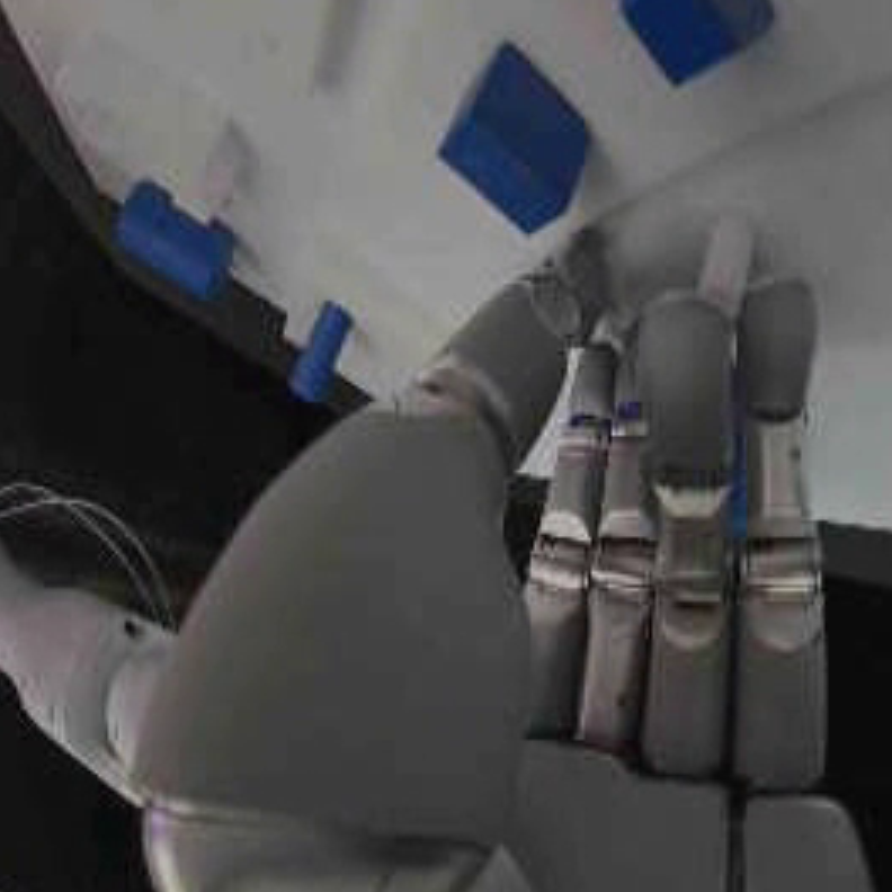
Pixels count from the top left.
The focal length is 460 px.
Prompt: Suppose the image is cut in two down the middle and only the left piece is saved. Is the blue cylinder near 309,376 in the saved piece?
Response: Yes

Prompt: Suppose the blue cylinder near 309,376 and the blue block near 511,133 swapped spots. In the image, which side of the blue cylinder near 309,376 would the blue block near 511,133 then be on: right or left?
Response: Left

